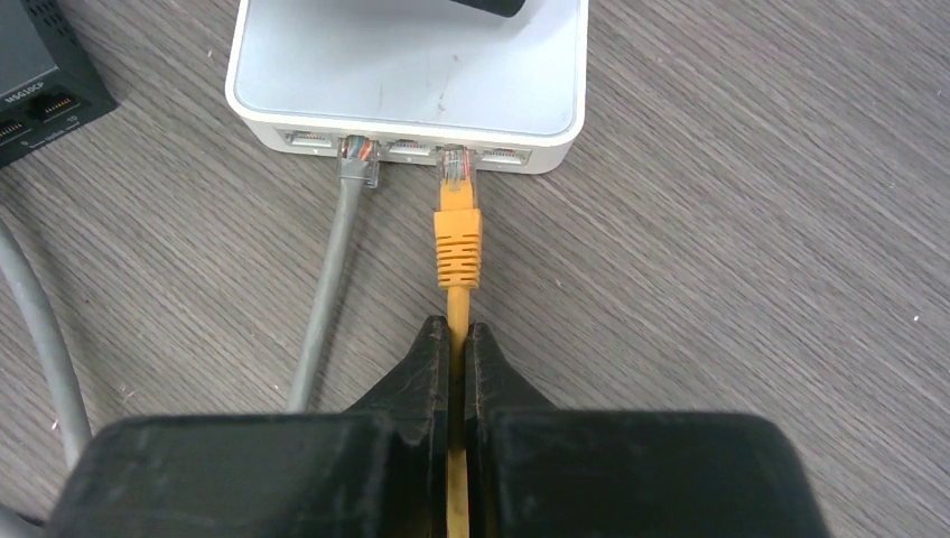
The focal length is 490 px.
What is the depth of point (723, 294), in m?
0.161
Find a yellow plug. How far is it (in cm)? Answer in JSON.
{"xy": [456, 215], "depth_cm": 12.9}
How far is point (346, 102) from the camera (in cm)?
13.6
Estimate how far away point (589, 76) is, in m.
0.169
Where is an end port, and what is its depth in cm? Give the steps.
Location: (50, 105)
Opposite edges: (28, 115), (71, 95)
Apparent size = √((71 − 28)² + (115 − 95)²) = 47 px
Real size ≈ 1.3 cm
Distance from the camera = focal length × real size ÷ apparent size = 490 × 1.3 ÷ 47 = 13.6 cm
